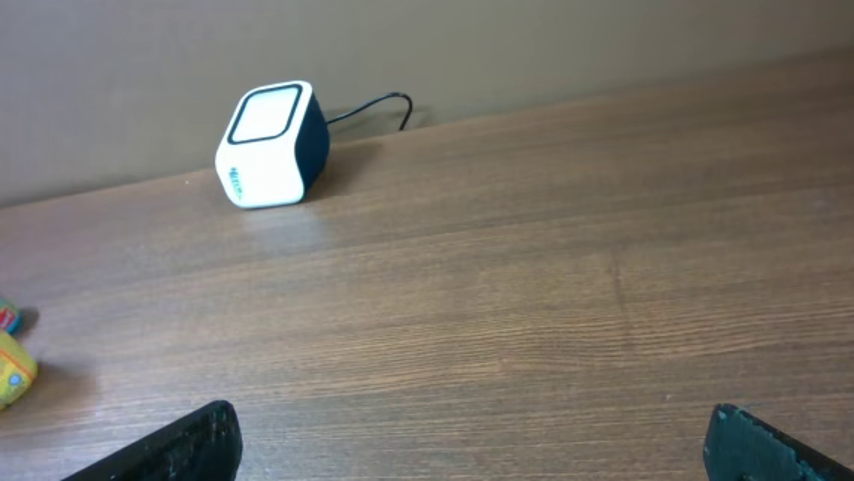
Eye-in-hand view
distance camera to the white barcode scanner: 47 cm
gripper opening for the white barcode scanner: 11 cm
